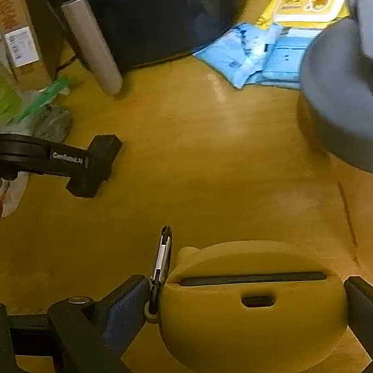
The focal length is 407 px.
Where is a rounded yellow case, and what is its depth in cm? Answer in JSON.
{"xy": [253, 329], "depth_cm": 10.7}
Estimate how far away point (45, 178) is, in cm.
46.7
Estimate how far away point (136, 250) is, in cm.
35.9
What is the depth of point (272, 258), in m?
0.119
